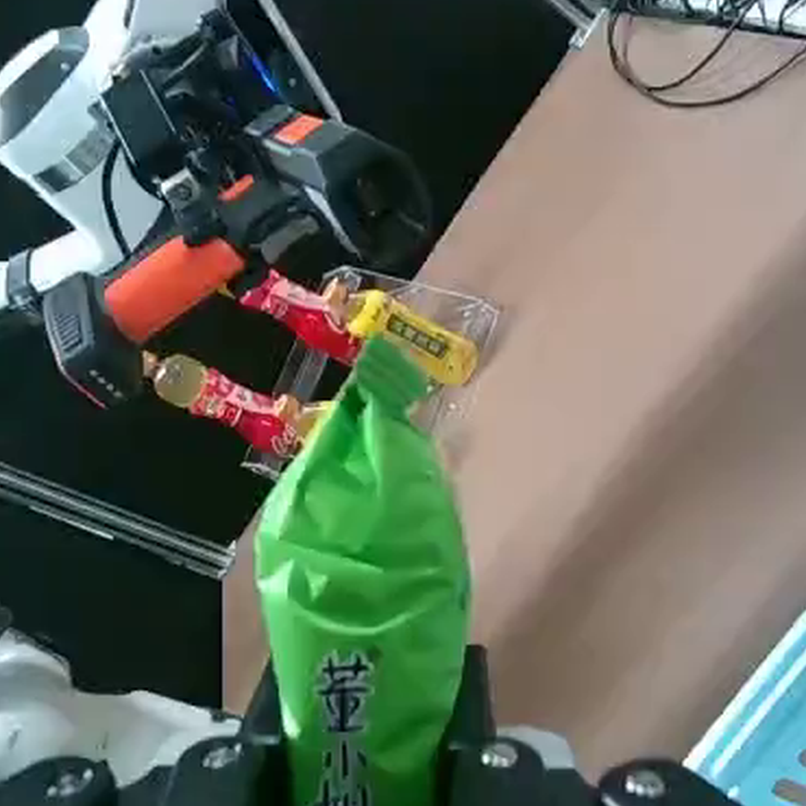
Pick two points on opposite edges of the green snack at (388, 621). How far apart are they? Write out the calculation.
Physical size ≈ 2.9 cm
Edges: (266, 621), (467, 621)
Size in pixels = 467 - 266 = 201 px
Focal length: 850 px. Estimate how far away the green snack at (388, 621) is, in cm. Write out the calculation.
Distance = focal length * physical size / size in pixels = 850 * 2.9 / 201 = 12.3 cm
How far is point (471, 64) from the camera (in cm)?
129.8
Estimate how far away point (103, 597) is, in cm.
146.9
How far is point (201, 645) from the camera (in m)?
1.47
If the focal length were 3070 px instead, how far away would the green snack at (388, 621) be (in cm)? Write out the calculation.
Distance = focal length * physical size / size in pixels = 3070 * 2.9 / 201 = 44.3 cm
